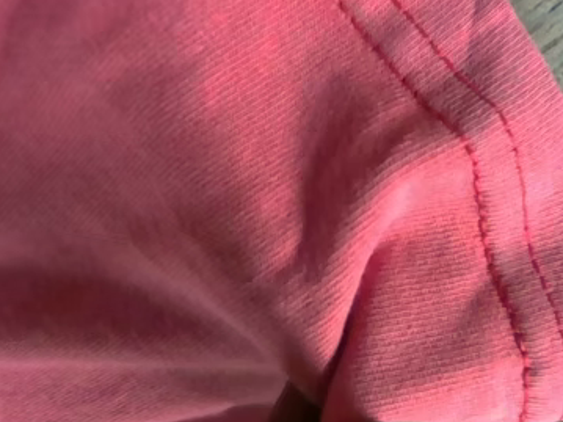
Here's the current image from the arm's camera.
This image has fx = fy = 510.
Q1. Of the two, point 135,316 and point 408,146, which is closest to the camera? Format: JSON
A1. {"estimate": "point 408,146"}

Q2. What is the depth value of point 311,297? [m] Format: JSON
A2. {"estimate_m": 0.086}

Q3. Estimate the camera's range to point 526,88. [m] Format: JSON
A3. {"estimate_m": 0.077}

